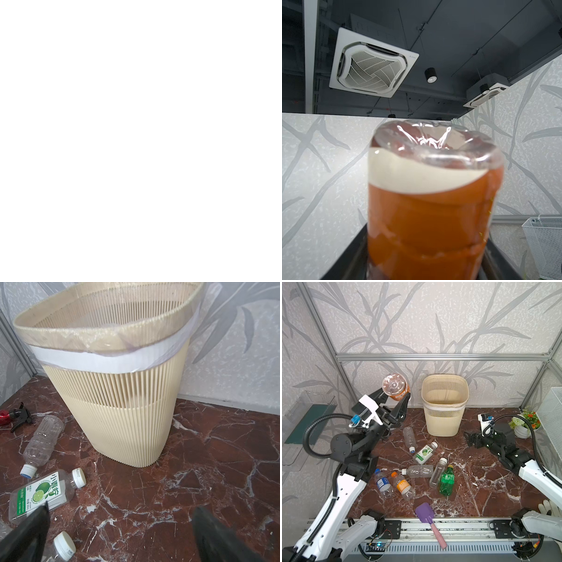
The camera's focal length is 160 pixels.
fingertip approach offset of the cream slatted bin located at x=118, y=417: 15.7 cm
